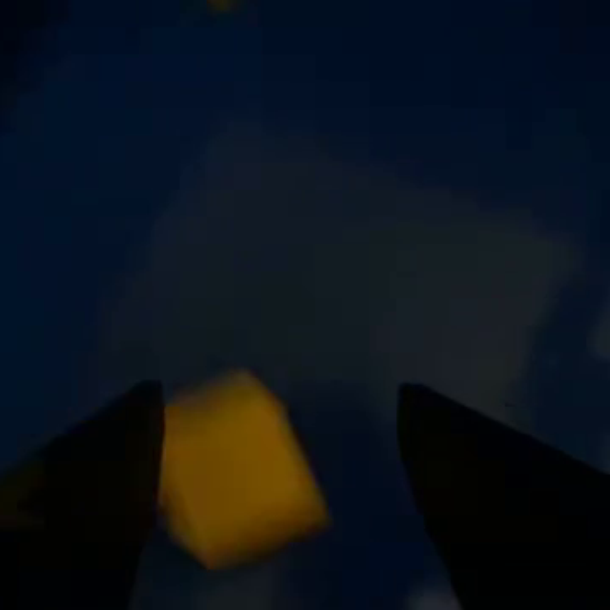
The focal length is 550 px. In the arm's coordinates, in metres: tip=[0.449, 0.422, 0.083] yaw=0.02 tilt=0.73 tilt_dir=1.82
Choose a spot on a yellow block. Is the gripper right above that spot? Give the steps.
Yellow block: at (232, 466)
Spot straight below the gripper: (305, 432)
Gap right in the image ≈ -0.014 m
Gap up in the image ≈ -0.011 m
Image right, in the arm's axes = (cos(yaw), sin(yaw)) = (cos(0.02), sin(0.02)) = (1.000, 0.020)
Image up, in the arm's axes = (-sin(yaw), cos(yaw)) = (-0.020, 1.000)
Move = gap right × image right + gap up × image up = -0.014 × (1.000, 0.020) + (-0.011) × (-0.020, 1.000) = (-0.014, -0.011) m
New position = tip + move = (0.449, 0.422) + (-0.014, -0.011) = (0.435, 0.411) m
Distance to move = √((-0.014)² + (-0.011)²) = 0.018 m
Lined up (within 0.02 m)? 0.018 < 0.02, so yes
